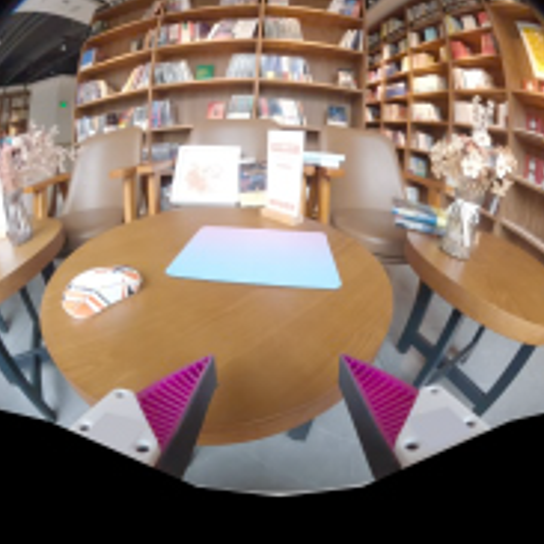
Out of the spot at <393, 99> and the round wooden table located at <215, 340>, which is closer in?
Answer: The round wooden table located at <215, 340> is in front.
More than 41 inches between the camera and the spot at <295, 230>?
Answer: no
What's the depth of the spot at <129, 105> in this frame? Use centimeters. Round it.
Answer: Looks like 168 centimeters.
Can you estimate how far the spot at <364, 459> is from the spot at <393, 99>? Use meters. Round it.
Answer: Around 3.72 meters, point to point.
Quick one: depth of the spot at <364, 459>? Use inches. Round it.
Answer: Close to 21 inches.
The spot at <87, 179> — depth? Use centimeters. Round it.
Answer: It's roughly 102 centimeters from the lens.
